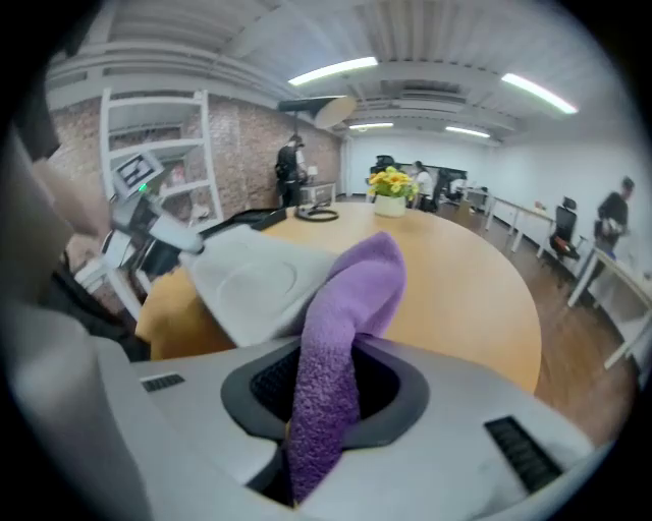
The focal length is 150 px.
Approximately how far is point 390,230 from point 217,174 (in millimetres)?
2536

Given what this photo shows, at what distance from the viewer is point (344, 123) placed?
3.934 meters

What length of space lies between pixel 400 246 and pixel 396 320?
218 millimetres

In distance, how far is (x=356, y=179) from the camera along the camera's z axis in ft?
17.366

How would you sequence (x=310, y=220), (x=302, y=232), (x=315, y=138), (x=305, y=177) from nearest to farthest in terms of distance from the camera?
(x=302, y=232), (x=310, y=220), (x=305, y=177), (x=315, y=138)

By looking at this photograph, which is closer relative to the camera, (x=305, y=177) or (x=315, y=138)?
(x=305, y=177)

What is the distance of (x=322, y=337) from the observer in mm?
75

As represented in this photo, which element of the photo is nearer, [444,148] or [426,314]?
[426,314]

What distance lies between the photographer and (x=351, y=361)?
2.92 inches

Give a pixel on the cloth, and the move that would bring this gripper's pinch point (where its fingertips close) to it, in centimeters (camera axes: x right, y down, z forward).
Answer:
[342, 306], offset (1.7, -2.3, -1.9)

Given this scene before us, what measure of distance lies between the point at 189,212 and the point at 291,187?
64.36 inches

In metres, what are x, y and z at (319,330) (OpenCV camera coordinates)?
(-0.004, 0.040, 0.078)

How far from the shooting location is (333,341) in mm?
74

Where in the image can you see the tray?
(255, 279)

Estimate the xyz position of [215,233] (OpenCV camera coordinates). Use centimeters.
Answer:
(-43.9, -9.0, 52.7)

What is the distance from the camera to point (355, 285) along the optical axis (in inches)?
3.83

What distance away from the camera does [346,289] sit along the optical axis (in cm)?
9.5

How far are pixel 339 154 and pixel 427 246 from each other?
20.499 ft

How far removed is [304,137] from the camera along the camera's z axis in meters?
3.336
